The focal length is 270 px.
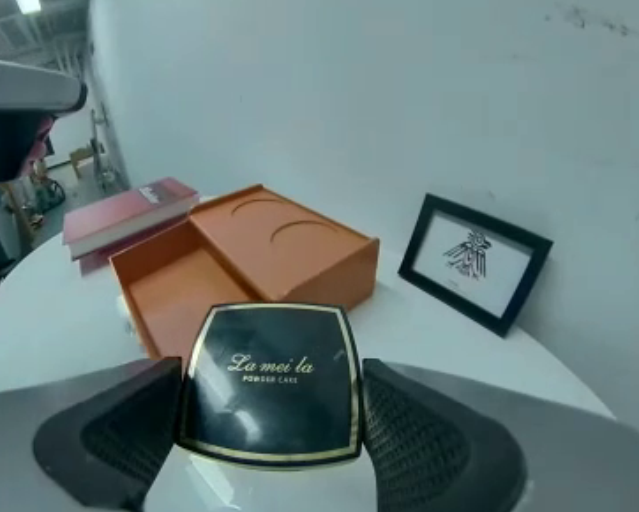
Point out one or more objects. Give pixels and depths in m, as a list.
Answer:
- black compact (274,382): 0.087 m

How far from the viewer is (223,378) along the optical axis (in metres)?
0.085

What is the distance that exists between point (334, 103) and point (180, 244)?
0.323m

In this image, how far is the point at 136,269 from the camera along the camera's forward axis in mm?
333

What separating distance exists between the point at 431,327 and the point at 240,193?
0.334 metres

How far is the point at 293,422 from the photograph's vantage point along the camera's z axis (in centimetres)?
8.0

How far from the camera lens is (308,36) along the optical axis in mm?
335

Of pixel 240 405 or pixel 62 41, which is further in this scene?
pixel 62 41

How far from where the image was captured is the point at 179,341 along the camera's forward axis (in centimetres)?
26.7

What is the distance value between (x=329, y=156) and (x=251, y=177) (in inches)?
10.25

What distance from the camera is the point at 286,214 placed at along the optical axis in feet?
1.204

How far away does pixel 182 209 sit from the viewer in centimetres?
44.2

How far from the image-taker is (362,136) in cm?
36.5

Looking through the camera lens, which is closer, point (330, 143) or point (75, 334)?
point (75, 334)

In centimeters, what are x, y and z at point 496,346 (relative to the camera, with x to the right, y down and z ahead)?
(20.0, 10.2, 27.8)

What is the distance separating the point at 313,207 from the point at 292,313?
0.416 meters

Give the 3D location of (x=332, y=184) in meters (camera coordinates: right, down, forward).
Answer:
(0.024, -0.120, 0.445)

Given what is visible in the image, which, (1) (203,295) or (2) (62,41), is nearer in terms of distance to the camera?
(1) (203,295)
